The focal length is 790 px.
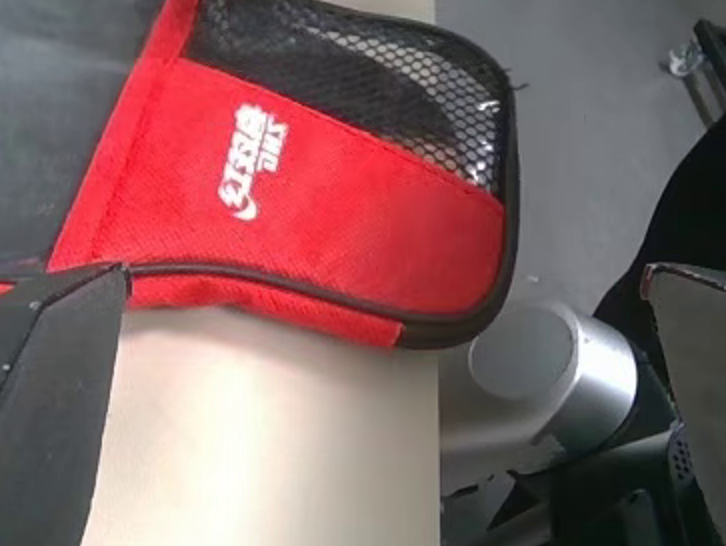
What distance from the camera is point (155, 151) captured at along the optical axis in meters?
0.21

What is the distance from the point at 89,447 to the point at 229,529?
10.1cm

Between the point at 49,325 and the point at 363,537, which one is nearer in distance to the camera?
the point at 49,325

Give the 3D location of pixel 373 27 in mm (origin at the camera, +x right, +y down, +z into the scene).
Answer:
(4, -86, 271)

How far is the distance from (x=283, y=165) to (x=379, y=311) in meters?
0.05

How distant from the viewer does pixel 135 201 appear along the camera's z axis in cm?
20.1

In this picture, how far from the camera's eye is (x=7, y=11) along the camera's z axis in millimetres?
231

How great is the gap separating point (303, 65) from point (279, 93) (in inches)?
0.76

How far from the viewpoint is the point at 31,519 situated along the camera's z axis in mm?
70

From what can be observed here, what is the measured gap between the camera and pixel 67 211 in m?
0.20

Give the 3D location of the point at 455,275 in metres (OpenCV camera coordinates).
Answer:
(0.026, 0.001, 0.226)

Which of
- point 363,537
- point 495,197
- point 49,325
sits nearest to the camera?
point 49,325

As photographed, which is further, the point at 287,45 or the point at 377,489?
the point at 287,45

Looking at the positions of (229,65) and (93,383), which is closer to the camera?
(93,383)

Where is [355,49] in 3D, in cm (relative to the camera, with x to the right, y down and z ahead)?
(-0.3, -7.6, 26.5)

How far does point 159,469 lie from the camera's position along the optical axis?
180 millimetres

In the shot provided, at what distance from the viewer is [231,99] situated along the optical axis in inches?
9.02

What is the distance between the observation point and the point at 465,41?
0.911 ft

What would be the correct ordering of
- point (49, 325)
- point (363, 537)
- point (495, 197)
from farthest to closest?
point (495, 197), point (363, 537), point (49, 325)

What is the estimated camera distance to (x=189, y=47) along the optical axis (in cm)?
24.5

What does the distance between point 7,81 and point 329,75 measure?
3.90 inches

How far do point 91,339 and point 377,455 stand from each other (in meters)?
0.13
